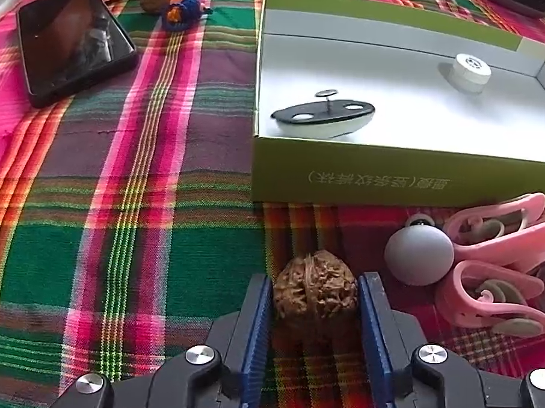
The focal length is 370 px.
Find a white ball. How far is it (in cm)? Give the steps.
Pixel: (417, 256)
Edge pixels: (395, 278), (442, 231)
Span in the image = sqrt((442 - 395)^2 + (278 - 231)^2) = 66 px
Real span ≈ 2.4 cm
Distance from the camera = focal length * real span / span in the image = 370 * 2.4 / 66 = 13.5 cm
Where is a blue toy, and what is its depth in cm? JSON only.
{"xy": [184, 13], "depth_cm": 22.8}
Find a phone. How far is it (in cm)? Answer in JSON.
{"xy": [73, 43], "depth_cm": 19.5}
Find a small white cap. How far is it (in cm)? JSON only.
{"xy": [471, 71], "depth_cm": 21.8}
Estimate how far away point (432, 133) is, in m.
0.199
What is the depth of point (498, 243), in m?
0.125
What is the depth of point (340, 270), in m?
0.114
